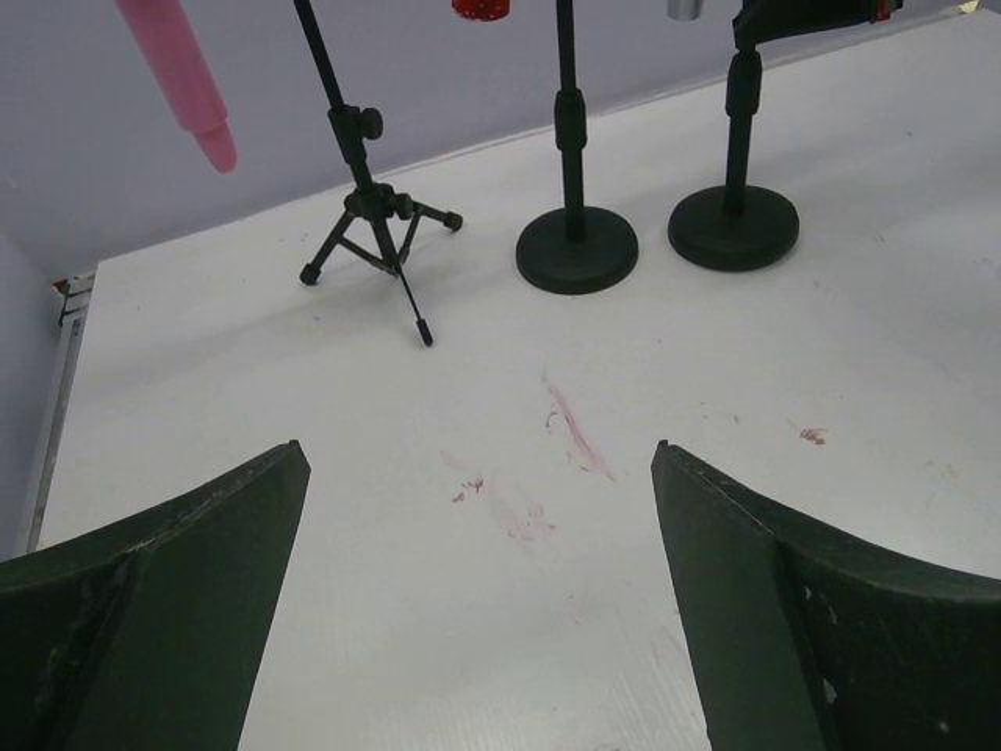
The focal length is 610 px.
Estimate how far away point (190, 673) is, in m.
0.10
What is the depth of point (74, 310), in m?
0.64
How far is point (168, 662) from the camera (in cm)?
9.0
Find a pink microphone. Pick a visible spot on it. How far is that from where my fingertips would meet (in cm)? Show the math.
Where the fingertips would meet: at (478, 460), depth: about 14.9 cm
Pink microphone: at (172, 55), depth: about 36.1 cm
Forward = object depth - fingertip depth = 36.1 - 14.9 = 21.2 cm
Right of the fingertips: about -19.2 cm
Down from the fingertips: about -21.4 cm
Straight-line distance = sqrt(forward^2 + right^2 + down^2) = sqrt(21.2^2 + (-19.2)^2 + (-21.4)^2) = 35.7 cm
